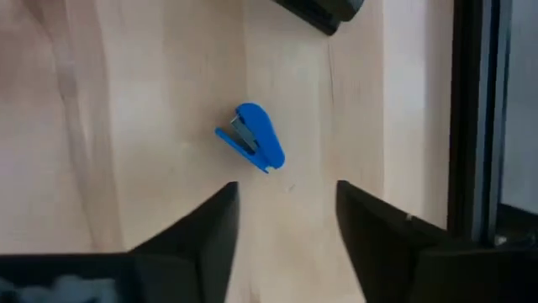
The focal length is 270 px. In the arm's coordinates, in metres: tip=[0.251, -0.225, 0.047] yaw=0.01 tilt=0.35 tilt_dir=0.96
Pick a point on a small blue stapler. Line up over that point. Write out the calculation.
Small blue stapler: at (253, 136)
Where the gripper would land: (266, 175)
Error right in the image ~ -0.010 m
Error up in the image ~ 0.024 m
Image right, in the arm's axes = (cos(yaw), sin(yaw)) = (cos(0.01), sin(0.01)) = (1.000, 0.010)
Image up, in the arm's axes = (-sin(yaw), cos(yaw)) = (-0.010, 1.000)
Move = error right * image right + error up * image up = -0.010 * (1.000, 0.010) + 0.024 * (-0.010, 1.000) = (-0.010, 0.024) m
Goal = tip + move = (0.251, -0.225) + (-0.010, 0.024) = (0.241, -0.201) m
Length of the move = sqrt((-0.010)**2 + 0.024**2) = 0.026 m
Lined up before moving (within 0.02 m)? 0.026 >= 0.02, so no
